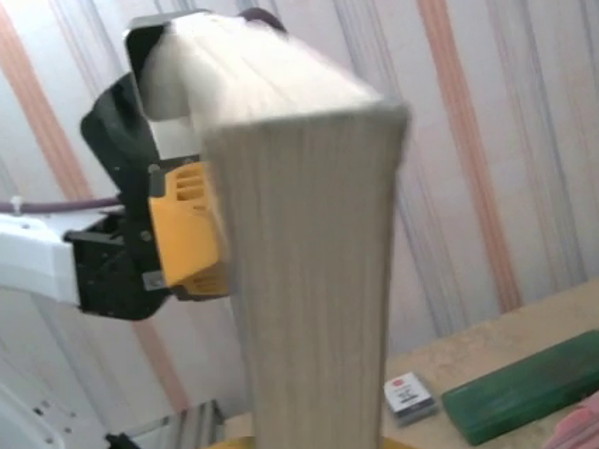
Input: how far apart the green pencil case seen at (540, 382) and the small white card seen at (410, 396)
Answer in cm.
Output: 15.1 cm
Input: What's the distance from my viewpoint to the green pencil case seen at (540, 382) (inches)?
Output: 21.5 in
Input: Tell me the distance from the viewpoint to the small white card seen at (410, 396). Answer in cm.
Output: 63.3 cm
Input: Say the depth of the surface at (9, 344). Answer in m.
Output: 0.764 m
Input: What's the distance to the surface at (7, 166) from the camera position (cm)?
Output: 71.8 cm
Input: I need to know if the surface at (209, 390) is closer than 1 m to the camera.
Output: Yes
